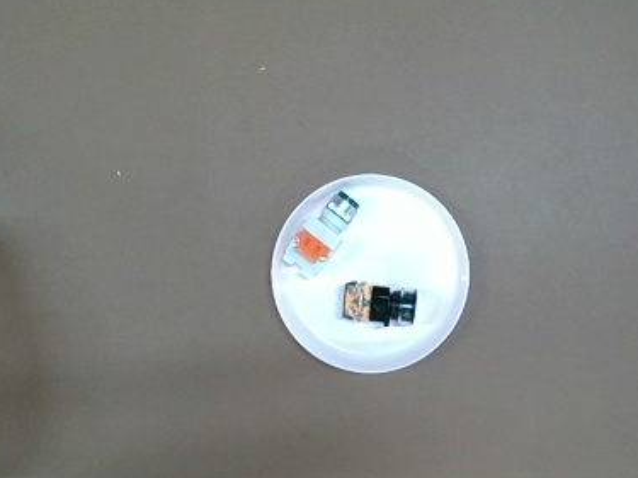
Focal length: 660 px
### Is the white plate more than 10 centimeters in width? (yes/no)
Yes.

